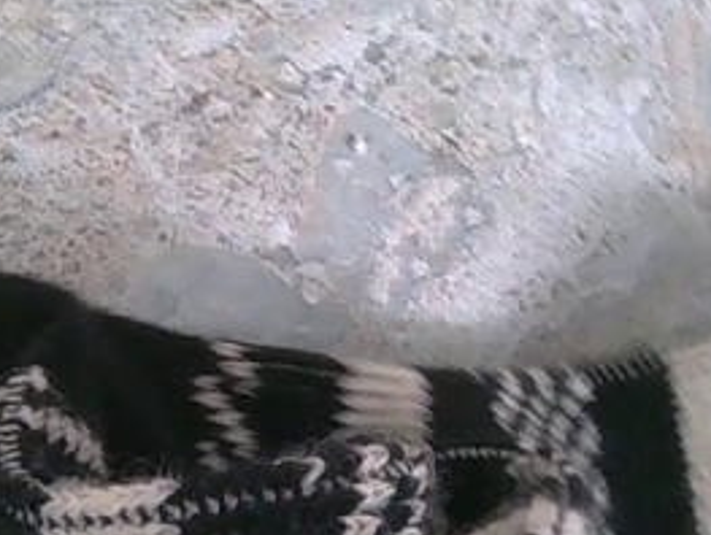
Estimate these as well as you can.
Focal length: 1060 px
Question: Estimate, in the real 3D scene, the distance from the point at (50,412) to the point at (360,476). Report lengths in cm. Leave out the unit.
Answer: 2.8

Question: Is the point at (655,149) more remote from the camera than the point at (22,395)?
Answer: yes

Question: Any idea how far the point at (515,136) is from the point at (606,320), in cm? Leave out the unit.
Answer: 3.1

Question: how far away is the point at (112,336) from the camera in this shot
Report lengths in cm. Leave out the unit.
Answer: 10.3

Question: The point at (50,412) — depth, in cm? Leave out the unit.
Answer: 8.5

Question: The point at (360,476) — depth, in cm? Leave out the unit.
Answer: 7.3

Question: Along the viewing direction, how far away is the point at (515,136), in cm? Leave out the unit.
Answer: 15.0

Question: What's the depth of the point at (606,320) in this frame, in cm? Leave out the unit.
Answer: 16.0

